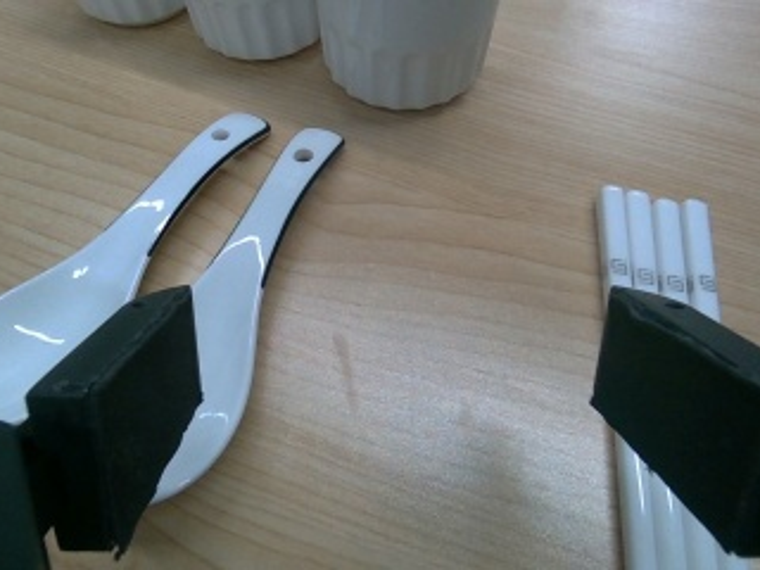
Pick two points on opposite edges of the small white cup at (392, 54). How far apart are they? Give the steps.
Real span: about 5.7 cm
Edge pixels: (324, 54), (485, 54)
Apparent span = 485 - 324 = 161 px
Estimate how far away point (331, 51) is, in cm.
18.4
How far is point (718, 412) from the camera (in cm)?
6.9
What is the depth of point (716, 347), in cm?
7.1
